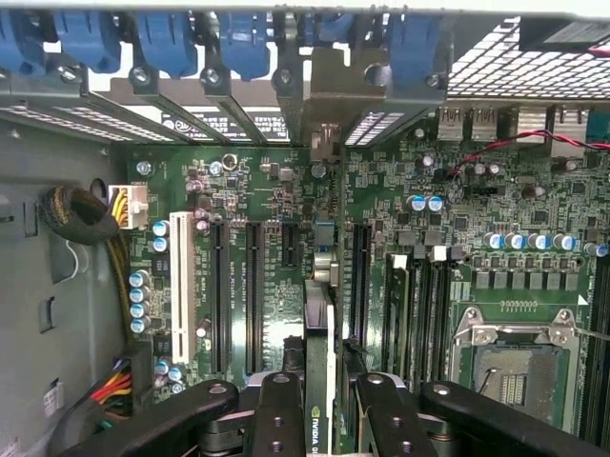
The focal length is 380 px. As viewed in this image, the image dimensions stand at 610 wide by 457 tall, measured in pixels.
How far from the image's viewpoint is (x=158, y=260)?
215mm

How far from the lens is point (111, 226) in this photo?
6.95 inches

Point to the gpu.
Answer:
(321, 353)

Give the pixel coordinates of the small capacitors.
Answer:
(160, 239)

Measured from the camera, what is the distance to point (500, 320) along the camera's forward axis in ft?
0.726

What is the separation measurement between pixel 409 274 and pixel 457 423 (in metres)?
0.132

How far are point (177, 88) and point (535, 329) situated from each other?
226 millimetres

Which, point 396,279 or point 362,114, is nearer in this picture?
point 362,114

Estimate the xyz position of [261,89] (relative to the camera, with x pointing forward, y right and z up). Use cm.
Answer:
(10.8, -1.2, 4.2)

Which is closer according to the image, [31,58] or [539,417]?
[31,58]

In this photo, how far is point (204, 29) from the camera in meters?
0.097

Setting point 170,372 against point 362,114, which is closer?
point 362,114

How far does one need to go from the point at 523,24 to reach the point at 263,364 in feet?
0.665

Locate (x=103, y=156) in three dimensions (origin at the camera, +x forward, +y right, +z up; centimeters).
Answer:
(20.3, -10.9, 4.2)

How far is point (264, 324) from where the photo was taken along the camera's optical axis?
8.75 inches

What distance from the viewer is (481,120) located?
0.634 feet

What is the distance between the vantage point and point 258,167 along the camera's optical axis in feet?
0.704

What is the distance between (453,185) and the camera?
21.3 cm

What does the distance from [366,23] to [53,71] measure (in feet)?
0.283
